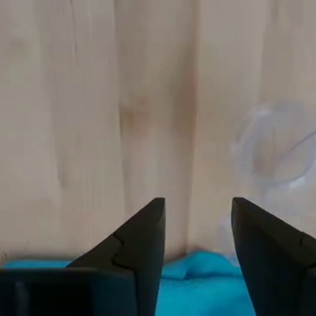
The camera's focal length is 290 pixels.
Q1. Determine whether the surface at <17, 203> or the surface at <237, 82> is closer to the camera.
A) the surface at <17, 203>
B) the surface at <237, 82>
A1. B)

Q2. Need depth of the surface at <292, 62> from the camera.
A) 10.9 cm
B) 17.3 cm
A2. B)

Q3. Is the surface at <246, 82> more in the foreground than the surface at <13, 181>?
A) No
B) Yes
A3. B)

